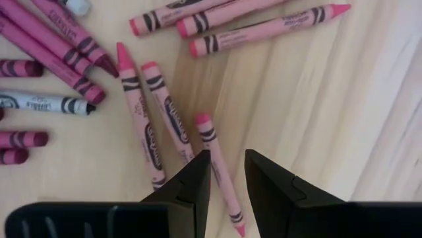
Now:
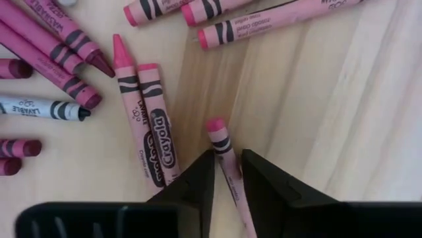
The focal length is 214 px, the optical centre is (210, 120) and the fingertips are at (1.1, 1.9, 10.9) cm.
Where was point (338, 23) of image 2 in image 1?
[297, 40]
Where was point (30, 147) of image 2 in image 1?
[39, 138]
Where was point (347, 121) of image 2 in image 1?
[306, 116]
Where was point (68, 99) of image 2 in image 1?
[77, 96]
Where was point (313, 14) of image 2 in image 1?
[279, 32]
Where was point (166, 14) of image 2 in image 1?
[163, 28]
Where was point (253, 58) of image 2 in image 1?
[233, 65]
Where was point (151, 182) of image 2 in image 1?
[151, 166]
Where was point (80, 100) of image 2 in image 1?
[88, 97]
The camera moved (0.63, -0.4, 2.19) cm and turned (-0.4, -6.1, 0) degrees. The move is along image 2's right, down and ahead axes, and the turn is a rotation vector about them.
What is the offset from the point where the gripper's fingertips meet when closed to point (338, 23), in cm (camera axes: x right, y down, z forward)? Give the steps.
Same point in image 1: (297, 40)
Lens distortion: small
Corrected for the turn = (297, 40) rotated by (0.4, 6.1, 0) degrees = (325, 34)
Parallax in x = 325 - 338 = -13 px
Pixels from centre = 325 - 210 = 115 px
Depth = (focal length · move right - pixels from centre · move ahead) / parallax = (214 · 0.63 - 115 · 2.19) / (-13) = (134.82 - 251.85) / (-13) = -117.03 / (-13) = 9.0 cm
Right of the camera = (x - centre x) · depth / focal length = (338 - 210) · 9.0 / 214 = 5.4 cm
Down from the camera = (y - centre y) · depth / focal length = (23 - 120) · 9.0 / 214 = -4.1 cm
From the fingertips = (right, down, depth) - fingertips = (5.4, -4.1, 9.0) - (1.1, 1.9, 10.9) = (4.3, -6.0, -1.9) cm
Between the fingers? no
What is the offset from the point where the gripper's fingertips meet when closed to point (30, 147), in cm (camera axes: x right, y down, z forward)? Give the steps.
Same point in image 1: (39, 138)
Lens distortion: small
Corrected for the turn = (39, 138) rotated by (0.4, 6.1, 0) degrees = (74, 135)
Parallax in x = 74 - 30 = 44 px
Pixels from centre = 74 - 210 = -136 px
Depth = (focal length · move right - pixels from centre · move ahead) / parallax = (214 · 0.63 - (-136) · 2.19) / 44 = (134.82 - (-297.84)) / 44 = 432.66 / 44 = 9.8 cm
Right of the camera = (x - centre x) · depth / focal length = (30 - 210) · 9.8 / 214 = -8.2 cm
Down from the camera = (y - centre y) · depth / focal length = (147 - 120) · 9.8 / 214 = 1.2 cm
From the fingertips = (right, down, depth) - fingertips = (-8.2, 1.2, 9.8) - (1.1, 1.9, 10.9) = (-9.3, -0.7, -1.1) cm
Between the fingers? no
